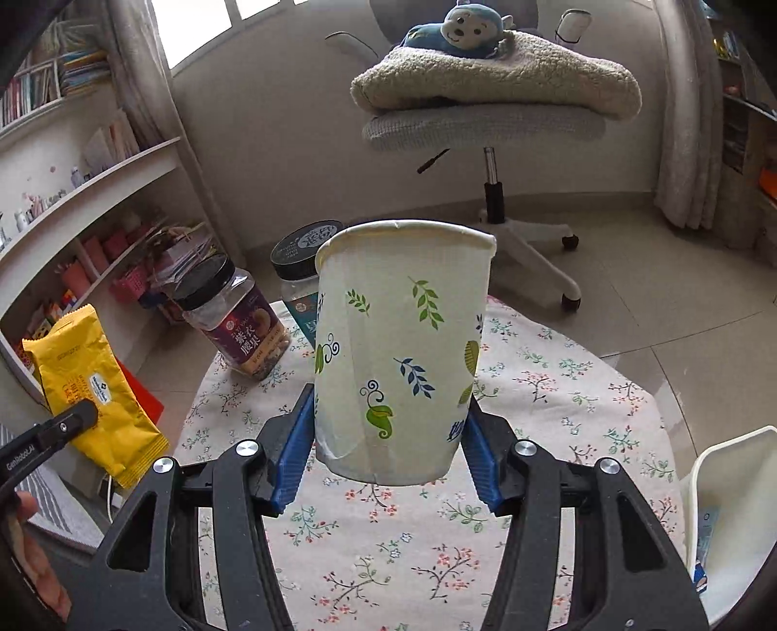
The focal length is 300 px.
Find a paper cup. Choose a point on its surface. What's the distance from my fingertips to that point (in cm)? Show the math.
Where the fingertips would meet: pixel (391, 399), depth ≈ 12.9 cm
Paper cup: pixel (403, 290), depth ≈ 8.4 cm
Forward = object depth − fingertip depth = 8.4 − 12.9 = -4.5 cm
Right of the fingertips ≈ 0.3 cm
Down from the fingertips ≈ -4.4 cm
Distance = √(forward² + right² + down²) = √((-4.5)² + 0.3² + (-4.4)²) = 6.3 cm
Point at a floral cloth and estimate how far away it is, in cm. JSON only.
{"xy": [370, 557], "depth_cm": 20.5}
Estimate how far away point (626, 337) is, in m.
0.576
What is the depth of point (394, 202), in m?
1.168
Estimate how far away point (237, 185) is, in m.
1.102
